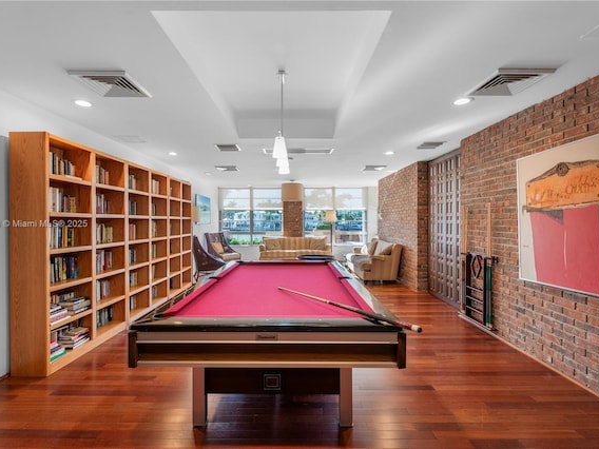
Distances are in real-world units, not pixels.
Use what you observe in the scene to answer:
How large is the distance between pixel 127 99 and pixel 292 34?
1.58 meters

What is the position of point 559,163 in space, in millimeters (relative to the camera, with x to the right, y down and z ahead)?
(2239, -523, 2818)

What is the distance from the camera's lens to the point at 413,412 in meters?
2.29

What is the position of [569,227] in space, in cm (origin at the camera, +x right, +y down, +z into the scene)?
(224, 2, 271)

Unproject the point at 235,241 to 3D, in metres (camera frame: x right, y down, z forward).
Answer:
(-2.09, 0.57, 10.31)

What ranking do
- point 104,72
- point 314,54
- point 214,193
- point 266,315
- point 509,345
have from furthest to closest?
1. point 214,193
2. point 509,345
3. point 314,54
4. point 104,72
5. point 266,315

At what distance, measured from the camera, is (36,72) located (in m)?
2.27

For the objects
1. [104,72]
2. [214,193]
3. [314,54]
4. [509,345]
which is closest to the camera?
[104,72]

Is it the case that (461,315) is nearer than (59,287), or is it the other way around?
(59,287)

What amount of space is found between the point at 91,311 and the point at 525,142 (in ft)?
15.8

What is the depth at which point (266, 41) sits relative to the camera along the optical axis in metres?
2.47

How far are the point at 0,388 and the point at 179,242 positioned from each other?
3457mm

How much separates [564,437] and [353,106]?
293 cm

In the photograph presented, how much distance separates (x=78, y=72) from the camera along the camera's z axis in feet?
7.37

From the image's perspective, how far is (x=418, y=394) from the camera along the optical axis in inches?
98.9

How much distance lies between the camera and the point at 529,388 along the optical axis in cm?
262

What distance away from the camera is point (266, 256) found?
7545 millimetres

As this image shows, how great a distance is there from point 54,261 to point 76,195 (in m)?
0.76

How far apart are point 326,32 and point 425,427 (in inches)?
112

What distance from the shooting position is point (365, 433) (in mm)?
2053

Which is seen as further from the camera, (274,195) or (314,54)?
(274,195)

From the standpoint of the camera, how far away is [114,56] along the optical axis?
2070 mm

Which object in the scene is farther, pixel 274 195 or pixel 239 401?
pixel 274 195
